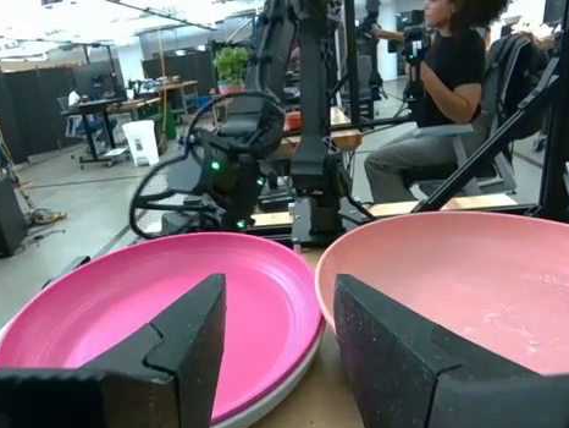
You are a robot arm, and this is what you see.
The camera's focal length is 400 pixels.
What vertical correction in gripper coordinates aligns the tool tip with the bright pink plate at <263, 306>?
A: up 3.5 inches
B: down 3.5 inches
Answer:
B
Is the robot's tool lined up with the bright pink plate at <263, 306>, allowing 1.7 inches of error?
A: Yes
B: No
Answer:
B
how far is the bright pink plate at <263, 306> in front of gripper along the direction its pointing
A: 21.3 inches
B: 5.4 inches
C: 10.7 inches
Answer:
B
